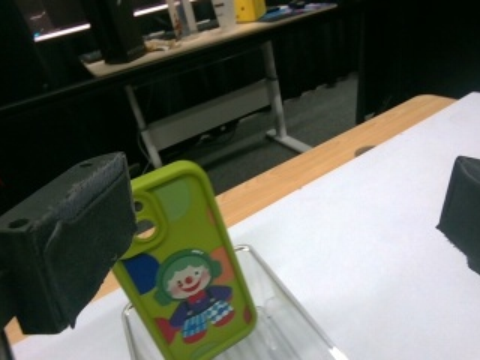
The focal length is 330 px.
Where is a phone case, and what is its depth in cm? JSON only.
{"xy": [176, 269], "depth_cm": 21.8}
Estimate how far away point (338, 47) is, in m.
2.532
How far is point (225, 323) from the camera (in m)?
0.250
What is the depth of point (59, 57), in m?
1.299
